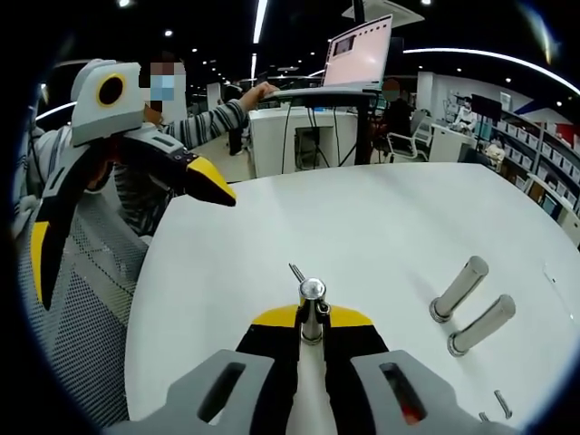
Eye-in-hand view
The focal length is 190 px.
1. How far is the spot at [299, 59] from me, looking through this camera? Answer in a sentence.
The camera sees the spot at [299, 59] at a depth of 398.5 cm.
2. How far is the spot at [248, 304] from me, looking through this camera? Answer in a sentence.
The camera sees the spot at [248, 304] at a depth of 14.8 cm.
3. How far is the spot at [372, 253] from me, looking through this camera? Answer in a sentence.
The camera sees the spot at [372, 253] at a depth of 19.5 cm.
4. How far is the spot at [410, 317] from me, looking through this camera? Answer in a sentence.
The camera sees the spot at [410, 317] at a depth of 12.9 cm.
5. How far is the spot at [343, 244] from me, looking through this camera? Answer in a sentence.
The camera sees the spot at [343, 244] at a depth of 20.7 cm.
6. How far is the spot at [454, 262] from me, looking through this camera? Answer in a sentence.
The camera sees the spot at [454, 262] at a depth of 17.2 cm.
